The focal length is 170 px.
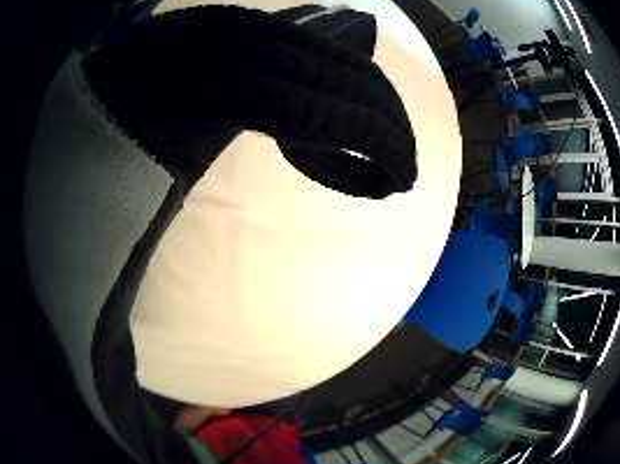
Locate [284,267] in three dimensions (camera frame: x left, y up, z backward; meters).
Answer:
(0.033, -0.045, -0.220)

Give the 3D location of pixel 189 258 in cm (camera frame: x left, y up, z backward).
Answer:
(14.1, -2.9, -18.3)

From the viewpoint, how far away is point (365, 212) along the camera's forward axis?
252 mm

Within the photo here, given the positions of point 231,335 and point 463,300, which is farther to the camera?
point 463,300

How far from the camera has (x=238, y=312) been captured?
204mm

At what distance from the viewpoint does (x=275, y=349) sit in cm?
22.2

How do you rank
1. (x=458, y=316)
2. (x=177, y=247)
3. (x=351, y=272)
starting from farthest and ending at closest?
(x=458, y=316)
(x=351, y=272)
(x=177, y=247)

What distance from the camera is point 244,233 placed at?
0.203 metres

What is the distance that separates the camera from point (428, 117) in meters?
0.286

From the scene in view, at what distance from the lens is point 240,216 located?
0.654ft

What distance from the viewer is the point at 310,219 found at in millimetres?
226

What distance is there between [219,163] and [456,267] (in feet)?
2.200

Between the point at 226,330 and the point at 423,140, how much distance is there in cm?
46.9

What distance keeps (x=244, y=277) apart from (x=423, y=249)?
1.049 ft

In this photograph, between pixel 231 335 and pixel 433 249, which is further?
pixel 433 249

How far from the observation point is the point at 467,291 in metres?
0.396

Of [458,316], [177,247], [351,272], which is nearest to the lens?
[177,247]

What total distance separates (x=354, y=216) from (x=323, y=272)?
3.56 inches

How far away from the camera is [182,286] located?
0.181m

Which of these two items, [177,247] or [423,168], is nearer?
[177,247]

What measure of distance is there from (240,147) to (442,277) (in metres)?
0.646

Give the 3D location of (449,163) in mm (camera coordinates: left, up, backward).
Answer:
(-325, 170, -319)

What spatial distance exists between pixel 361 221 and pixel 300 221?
0.092 metres
